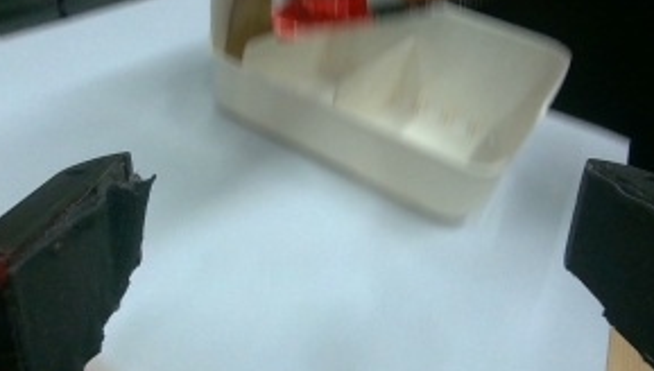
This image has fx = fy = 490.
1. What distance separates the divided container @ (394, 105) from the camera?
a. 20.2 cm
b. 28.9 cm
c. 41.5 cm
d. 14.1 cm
c
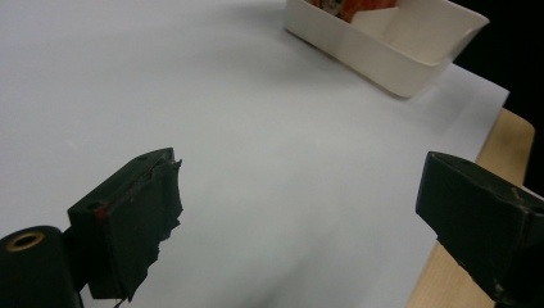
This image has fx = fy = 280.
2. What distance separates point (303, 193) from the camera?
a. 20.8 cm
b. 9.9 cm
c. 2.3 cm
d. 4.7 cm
a
